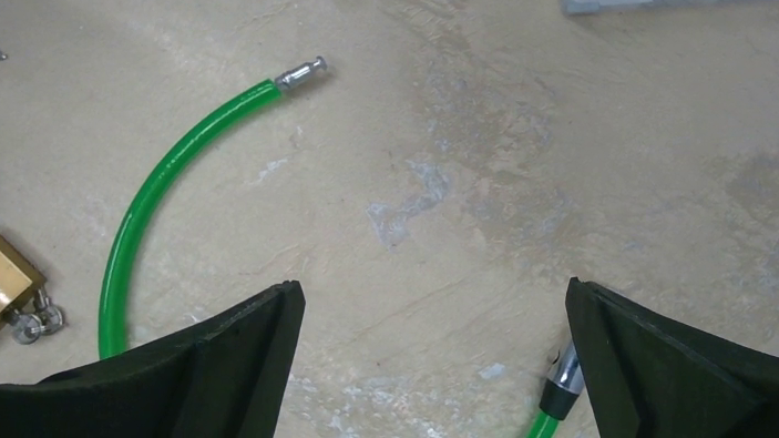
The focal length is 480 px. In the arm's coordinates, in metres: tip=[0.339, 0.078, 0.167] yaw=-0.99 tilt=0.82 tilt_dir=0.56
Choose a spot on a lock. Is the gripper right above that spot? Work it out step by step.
Lock: at (3, 283)
Where the gripper would land: (427, 257)
Error right in the picture: about -0.248 m
Error up in the picture: about -0.014 m
Picture right, in the arm's axes = (cos(yaw), sin(yaw)) = (cos(-0.99), sin(-0.99)) = (0.549, -0.836)
Picture up, in the arm's axes = (-sin(yaw), cos(yaw)) = (0.836, 0.549)
Move = error right * picture right + error up * picture up = -0.248 * (0.549, -0.836) + (-0.014) * (0.836, 0.549) = (-0.148, 0.200) m
New position = tip + move = (0.339, 0.078) + (-0.148, 0.200) = (0.191, 0.278) m
Distance to move = sqrt((-0.148)^2 + 0.200^2) = 0.249 m
Lined up (within 0.02 m)? 0.249 >= 0.02, so no
